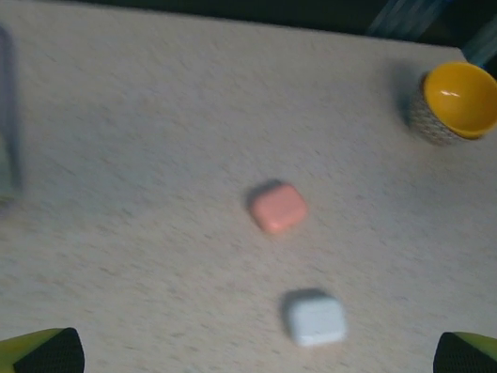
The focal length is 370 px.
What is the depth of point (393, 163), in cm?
50.2
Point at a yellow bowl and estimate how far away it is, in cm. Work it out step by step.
Pixel: (466, 99)
Endpoints: (435, 68), (494, 126)
Apparent span = sqrt((494 - 435)^2 + (126 - 68)^2) = 83 px
Real span: about 11.2 cm
Distance from the camera = focal length * real span / apparent span = 370 * 11.2 / 83 = 49.9 cm
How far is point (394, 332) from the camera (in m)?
0.392
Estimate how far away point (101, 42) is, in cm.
40.8
